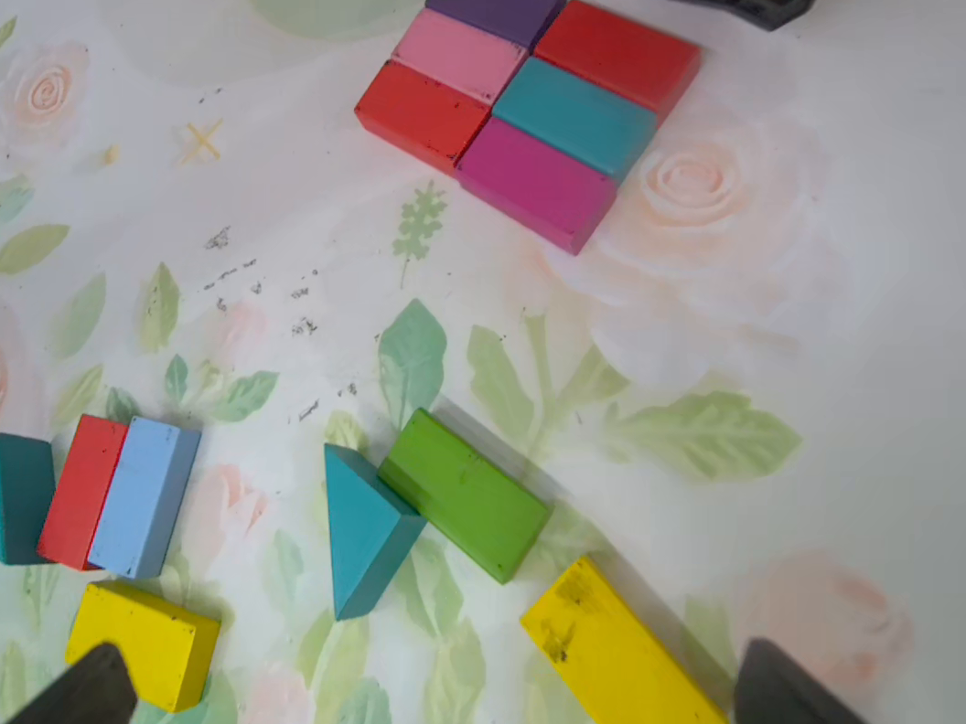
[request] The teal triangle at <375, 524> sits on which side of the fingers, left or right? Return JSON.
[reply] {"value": "left"}
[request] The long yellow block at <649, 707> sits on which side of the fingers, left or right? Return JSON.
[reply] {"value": "right"}
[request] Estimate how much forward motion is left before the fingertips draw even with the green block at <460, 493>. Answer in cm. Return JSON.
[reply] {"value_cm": 11.0}
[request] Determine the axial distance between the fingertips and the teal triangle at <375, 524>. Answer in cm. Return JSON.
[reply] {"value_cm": 9.8}
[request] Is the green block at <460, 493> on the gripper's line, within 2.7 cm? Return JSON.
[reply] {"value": false}
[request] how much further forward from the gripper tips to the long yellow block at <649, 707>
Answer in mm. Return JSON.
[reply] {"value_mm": 55}
